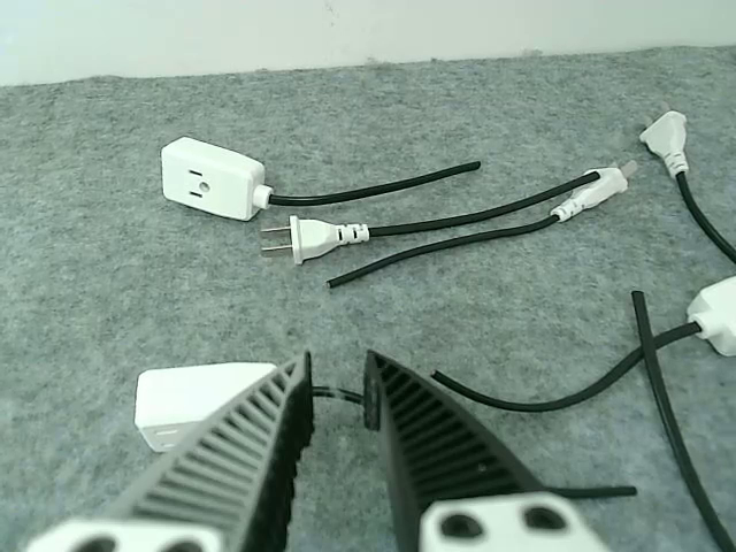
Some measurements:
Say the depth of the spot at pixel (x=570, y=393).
I'd estimate 9in.
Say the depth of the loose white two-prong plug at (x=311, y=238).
I'd estimate 10in.
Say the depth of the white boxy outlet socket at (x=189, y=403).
I'd estimate 7in.
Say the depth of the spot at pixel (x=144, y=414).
I'd estimate 7in.
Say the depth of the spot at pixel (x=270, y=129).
I'd estimate 13in.
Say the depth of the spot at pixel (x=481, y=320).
I'd estimate 9in.
